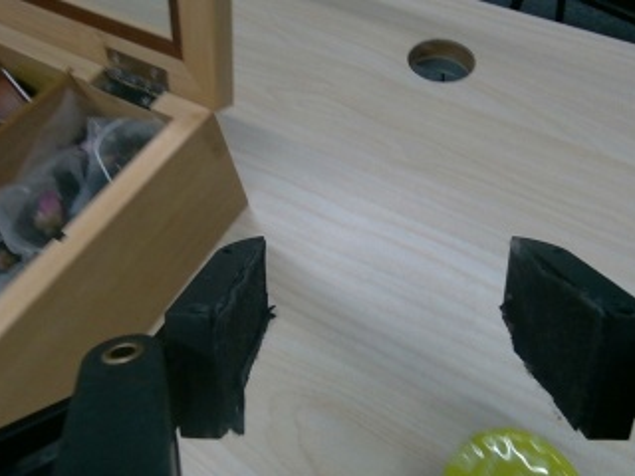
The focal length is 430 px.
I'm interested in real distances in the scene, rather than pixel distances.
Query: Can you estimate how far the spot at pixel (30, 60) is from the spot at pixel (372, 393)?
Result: approximately 23.7 cm
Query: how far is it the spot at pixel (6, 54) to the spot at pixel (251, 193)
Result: approximately 14.3 cm
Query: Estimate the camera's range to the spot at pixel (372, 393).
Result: approximately 20.1 cm
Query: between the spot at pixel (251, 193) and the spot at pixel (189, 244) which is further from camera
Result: the spot at pixel (251, 193)
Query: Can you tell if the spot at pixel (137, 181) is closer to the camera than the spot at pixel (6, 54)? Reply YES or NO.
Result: YES
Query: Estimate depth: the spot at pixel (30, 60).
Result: approximately 22.7 cm
